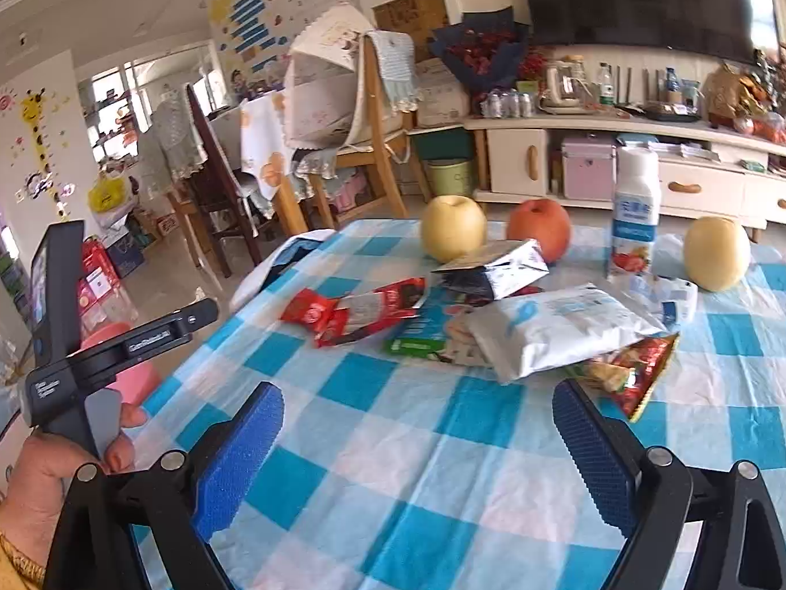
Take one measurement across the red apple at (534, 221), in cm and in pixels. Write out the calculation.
Physical span ≈ 7.3 cm
Edges: (514, 208), (570, 244)
Span in pixels = √((570 − 514)² + (244 − 208)²) = 67 px
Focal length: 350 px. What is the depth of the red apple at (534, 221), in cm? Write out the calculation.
Depth = focal length × physical span ÷ span in pixels = 350 × 7.3 ÷ 67 = 38.1 cm
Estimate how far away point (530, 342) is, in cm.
21.7
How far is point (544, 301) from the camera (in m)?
0.265
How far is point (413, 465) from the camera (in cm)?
21.7
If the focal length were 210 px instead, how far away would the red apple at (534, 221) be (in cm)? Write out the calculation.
Depth = focal length × physical span ÷ span in pixels = 210 × 7.3 ÷ 67 = 22.9 cm
